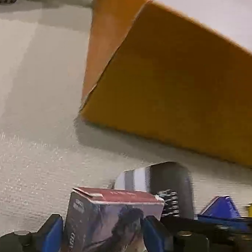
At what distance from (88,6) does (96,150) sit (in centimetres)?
21.6

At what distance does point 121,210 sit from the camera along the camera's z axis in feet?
0.418

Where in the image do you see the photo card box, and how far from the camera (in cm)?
(106, 239), 12.5 cm

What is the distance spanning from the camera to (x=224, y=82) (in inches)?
7.68

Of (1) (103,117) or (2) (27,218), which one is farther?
(1) (103,117)

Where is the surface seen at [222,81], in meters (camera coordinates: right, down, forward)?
(0.071, -0.034, 0.194)

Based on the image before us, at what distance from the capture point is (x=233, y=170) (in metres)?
0.293

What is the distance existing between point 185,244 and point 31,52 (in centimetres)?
22.9

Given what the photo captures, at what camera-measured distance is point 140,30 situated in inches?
6.40

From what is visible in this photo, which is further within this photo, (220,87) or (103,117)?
(103,117)

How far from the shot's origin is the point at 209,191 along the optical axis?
0.864 ft

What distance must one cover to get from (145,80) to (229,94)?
0.221ft

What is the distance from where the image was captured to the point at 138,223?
0.437 feet

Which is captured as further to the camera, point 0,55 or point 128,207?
point 0,55

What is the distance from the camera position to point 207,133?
251mm

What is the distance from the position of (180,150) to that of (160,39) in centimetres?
13.4

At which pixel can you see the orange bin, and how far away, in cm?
(198, 110), 22.3 cm

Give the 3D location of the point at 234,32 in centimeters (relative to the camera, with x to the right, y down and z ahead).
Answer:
(16.9, -14.8, 39.1)

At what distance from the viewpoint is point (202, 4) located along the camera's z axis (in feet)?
1.173
